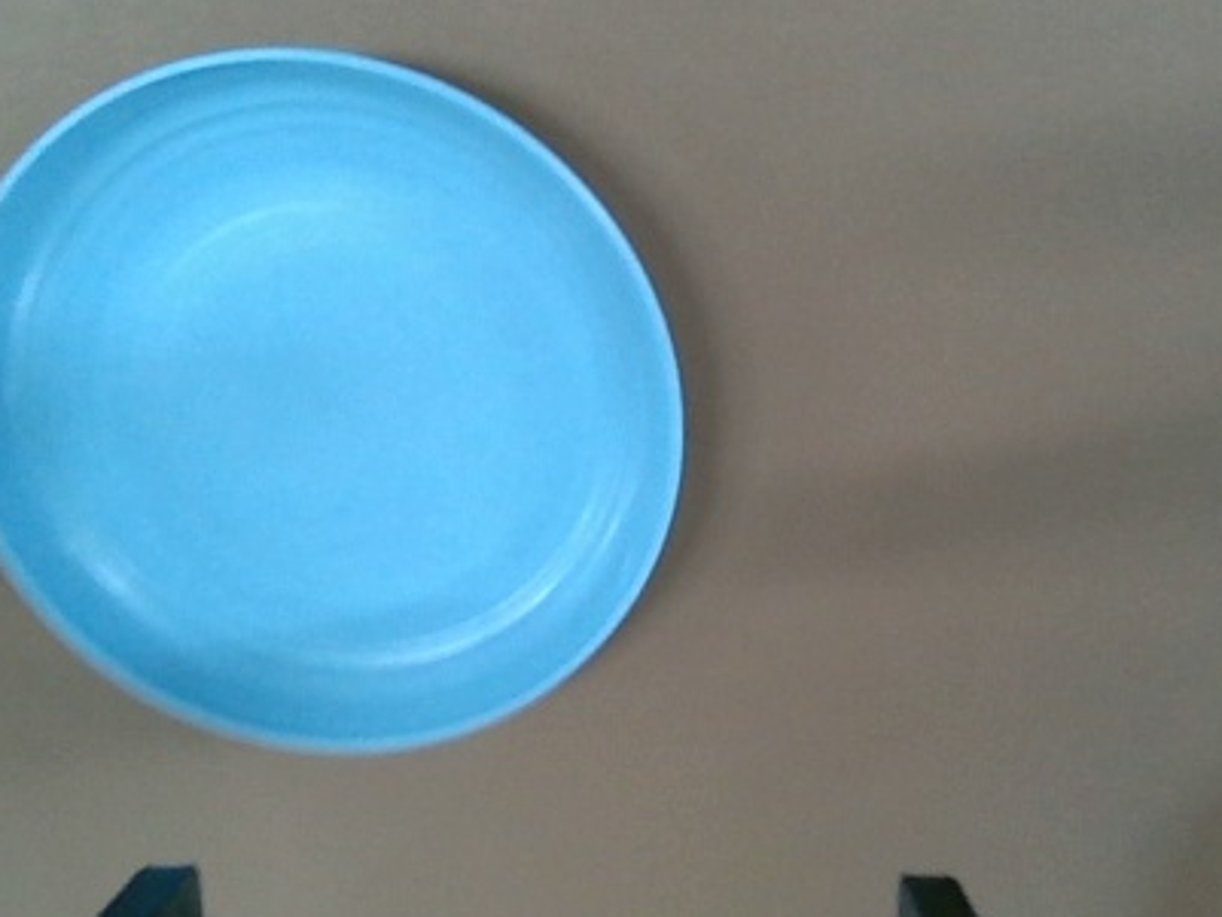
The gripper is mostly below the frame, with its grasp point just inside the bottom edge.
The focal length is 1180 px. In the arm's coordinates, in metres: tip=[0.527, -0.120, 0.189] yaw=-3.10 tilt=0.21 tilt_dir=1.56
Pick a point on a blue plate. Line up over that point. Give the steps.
Blue plate: pixel (315, 421)
Spot straight below the gripper: (599, 478)
Offset right in the image ≈ -0.079 m
Offset up in the image ≈ 0.016 m
Image right, in the arm's axes = (cos(yaw), sin(yaw)) = (cos(-3.10), sin(-3.10)) = (-0.999, -0.042)
Image up, in the arm's axes = (-sin(yaw), cos(yaw)) = (0.042, -0.999)
Move = offset right * image right + offset up * image up = -0.079 * (-0.999, -0.042) + 0.016 * (0.042, -0.999) = (0.080, -0.013) m
Goal = tip + move = (0.527, -0.120) + (0.080, -0.013) = (0.607, -0.133) m
Distance to move = sqrt(0.080^2 + (-0.013)^2) = 0.081 m
Lined up before the move (within 0.02 m)? 0.081 >= 0.02, so no
